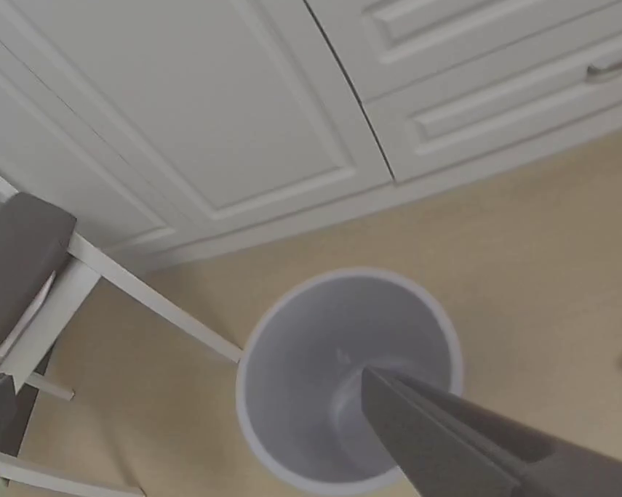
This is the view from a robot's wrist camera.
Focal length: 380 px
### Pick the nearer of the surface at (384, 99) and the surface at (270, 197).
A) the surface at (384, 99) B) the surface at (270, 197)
A

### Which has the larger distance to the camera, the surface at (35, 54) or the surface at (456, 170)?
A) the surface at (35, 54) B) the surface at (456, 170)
B

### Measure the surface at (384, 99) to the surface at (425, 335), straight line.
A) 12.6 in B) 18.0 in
A

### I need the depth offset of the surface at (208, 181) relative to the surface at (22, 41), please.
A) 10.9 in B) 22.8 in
A

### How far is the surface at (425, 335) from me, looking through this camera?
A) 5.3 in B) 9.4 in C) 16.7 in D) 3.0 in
C

